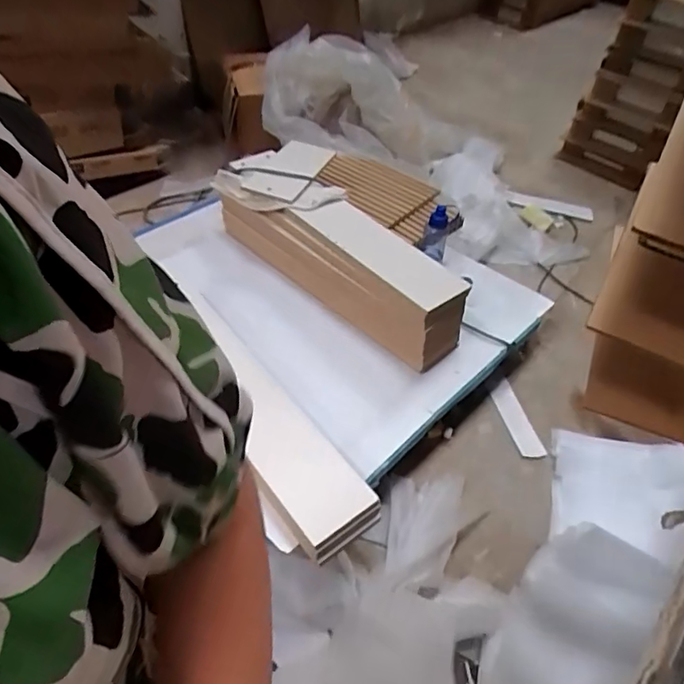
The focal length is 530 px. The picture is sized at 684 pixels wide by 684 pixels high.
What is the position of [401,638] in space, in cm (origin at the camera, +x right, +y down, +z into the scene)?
(12.5, 62.5, 112.9)

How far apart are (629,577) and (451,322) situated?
0.725m

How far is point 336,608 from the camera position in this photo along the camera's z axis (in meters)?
1.161

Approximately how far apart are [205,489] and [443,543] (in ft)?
3.573

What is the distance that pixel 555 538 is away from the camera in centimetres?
131.8

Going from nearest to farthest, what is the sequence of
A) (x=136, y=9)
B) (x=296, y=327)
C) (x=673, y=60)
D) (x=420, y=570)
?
(x=420, y=570) → (x=296, y=327) → (x=136, y=9) → (x=673, y=60)

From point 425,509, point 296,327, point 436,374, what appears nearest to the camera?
point 425,509

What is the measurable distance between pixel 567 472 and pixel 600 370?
1.024 meters

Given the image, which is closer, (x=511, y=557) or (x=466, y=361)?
(x=511, y=557)

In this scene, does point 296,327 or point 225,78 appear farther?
point 225,78

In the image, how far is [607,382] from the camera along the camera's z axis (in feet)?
2.192

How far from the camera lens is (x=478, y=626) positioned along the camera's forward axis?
117.1cm

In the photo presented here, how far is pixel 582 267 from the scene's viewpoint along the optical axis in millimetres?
2269

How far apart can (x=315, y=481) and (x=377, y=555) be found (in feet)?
1.055

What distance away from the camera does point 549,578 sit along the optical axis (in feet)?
4.172

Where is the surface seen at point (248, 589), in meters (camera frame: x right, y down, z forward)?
(-0.061, 0.163, 0.351)

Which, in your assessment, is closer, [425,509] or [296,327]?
[425,509]

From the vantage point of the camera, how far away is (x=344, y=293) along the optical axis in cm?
160.6

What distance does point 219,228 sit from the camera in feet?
6.487

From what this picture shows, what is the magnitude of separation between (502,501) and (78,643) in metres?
1.434

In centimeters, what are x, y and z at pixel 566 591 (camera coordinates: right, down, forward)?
(52.6, 58.5, 125.6)

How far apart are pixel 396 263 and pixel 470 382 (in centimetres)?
39.0

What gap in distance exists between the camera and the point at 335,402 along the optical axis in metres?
1.693
